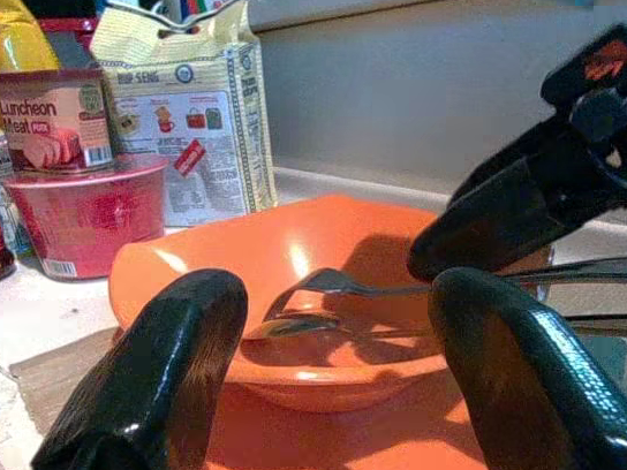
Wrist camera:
- camera-to-point at column 214, row 30 distance: 13.5 inches
- real distance the point at column 319, row 283 to the orange bowl at column 310, row 257: 1.3 inches
- the point at column 476, row 387 z-depth: 3.4 inches
